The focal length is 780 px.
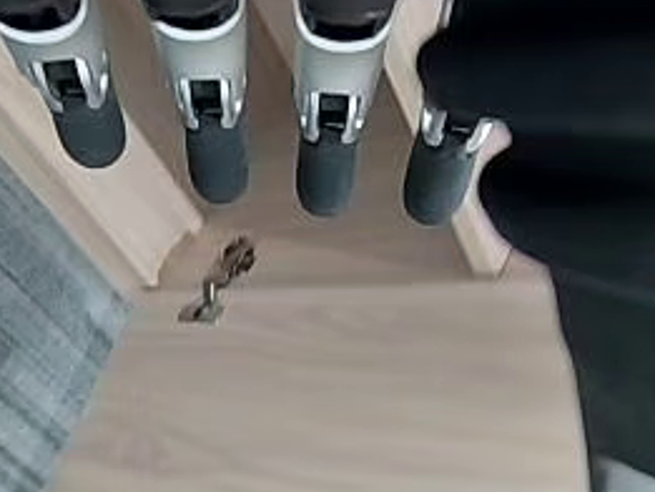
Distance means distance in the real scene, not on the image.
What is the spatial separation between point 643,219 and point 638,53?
0.01 meters

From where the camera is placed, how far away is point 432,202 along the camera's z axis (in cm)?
17.6

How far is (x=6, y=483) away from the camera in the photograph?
0.72 metres

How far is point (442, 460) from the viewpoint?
19.44 inches

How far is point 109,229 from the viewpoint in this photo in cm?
76.0

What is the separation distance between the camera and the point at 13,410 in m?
0.73

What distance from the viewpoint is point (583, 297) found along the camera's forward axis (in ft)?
0.21

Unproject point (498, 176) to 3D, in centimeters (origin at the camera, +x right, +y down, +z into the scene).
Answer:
(1.4, -0.5, 6.8)

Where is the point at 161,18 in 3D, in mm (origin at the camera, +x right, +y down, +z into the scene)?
(-31, -41, 154)

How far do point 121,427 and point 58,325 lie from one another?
0.536ft

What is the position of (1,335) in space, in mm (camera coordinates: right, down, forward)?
(-311, 84, 731)

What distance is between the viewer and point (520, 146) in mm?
66

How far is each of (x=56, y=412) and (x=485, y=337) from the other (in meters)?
0.46

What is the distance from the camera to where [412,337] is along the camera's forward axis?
22.35 inches

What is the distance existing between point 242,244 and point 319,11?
0.60 m

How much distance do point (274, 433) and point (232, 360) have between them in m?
0.10

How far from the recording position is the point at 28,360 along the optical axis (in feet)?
2.47
